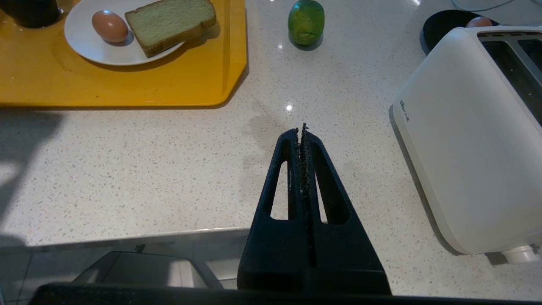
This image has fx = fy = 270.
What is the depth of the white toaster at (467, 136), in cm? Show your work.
True size ≈ 23.7 cm
Endpoints: (467, 28), (467, 253)
Apparent size = 253 − 28 = 225 px
Distance from the camera = focal length × true size ÷ apparent size = 270 × 23.7 ÷ 225 = 28.4 cm
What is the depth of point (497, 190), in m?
0.248
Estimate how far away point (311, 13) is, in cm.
41.5
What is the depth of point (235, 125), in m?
0.377
